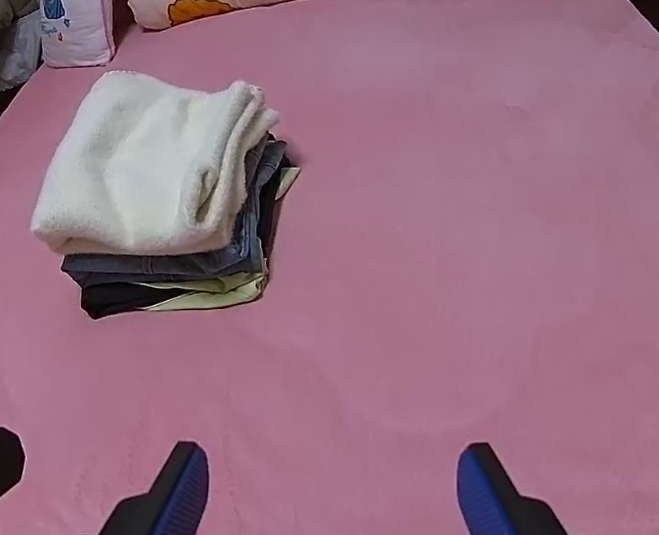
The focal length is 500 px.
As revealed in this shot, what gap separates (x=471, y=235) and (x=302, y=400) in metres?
0.264

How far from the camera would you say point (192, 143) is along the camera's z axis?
0.599 meters

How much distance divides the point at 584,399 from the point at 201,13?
50.54 inches

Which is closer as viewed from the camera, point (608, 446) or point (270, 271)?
point (608, 446)

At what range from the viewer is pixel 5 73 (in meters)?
1.579

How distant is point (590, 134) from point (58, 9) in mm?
1371

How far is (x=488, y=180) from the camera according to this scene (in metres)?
0.603

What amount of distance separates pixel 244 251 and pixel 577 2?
999 millimetres

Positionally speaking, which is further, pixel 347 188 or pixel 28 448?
pixel 347 188

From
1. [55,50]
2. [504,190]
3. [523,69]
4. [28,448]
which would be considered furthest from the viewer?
[55,50]

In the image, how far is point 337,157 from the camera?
687 mm

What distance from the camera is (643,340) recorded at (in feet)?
1.361

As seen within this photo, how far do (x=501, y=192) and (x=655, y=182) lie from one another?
22.2cm

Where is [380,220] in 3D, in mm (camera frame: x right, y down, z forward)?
(60, -56, 588)

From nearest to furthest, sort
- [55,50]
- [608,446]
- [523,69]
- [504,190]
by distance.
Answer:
[608,446]
[504,190]
[523,69]
[55,50]

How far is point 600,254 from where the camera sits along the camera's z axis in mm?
493

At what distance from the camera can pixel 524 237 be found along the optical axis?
0.530 meters

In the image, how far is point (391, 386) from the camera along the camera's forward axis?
1.460 ft

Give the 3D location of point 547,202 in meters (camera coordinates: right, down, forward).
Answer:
(0.262, -0.083, 0.559)

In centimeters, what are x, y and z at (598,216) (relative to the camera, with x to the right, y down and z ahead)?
(31.8, -6.7, 53.0)

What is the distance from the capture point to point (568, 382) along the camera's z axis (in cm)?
40.9

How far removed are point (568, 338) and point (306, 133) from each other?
1.592 ft

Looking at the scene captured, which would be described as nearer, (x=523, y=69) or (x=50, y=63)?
(x=523, y=69)
